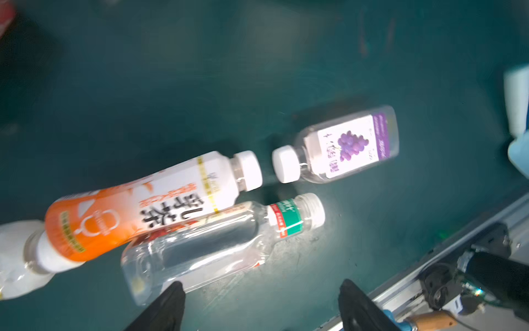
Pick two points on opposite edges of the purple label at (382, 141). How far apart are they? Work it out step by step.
True size ~ 5.3 cm
Edge pixels: (378, 113), (385, 158)
Size in pixels = sqrt((385 - 378)**2 + (158 - 113)**2) = 46 px
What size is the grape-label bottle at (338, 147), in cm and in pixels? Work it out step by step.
True size ~ 16.3 cm
Edge pixels: (274, 167), (397, 130)
Size in pixels = sqrt((397 - 274)**2 + (167 - 130)**2) = 128 px
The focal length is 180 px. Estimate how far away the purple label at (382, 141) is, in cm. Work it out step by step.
Distance = focal length * true size / size in pixels = 180 * 5.3 / 46 = 20.7 cm
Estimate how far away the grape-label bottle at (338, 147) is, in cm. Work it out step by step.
Distance = focal length * true size / size in pixels = 180 * 16.3 / 128 = 22.9 cm
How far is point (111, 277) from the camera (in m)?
0.212
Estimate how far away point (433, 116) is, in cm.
29.2
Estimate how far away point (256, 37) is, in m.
0.223
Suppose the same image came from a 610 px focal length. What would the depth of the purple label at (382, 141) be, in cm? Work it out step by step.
Distance = focal length * true size / size in pixels = 610 * 5.3 / 46 = 70.3 cm
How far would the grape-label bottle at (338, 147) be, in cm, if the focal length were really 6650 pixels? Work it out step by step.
Distance = focal length * true size / size in pixels = 6650 * 16.3 / 128 = 846.8 cm
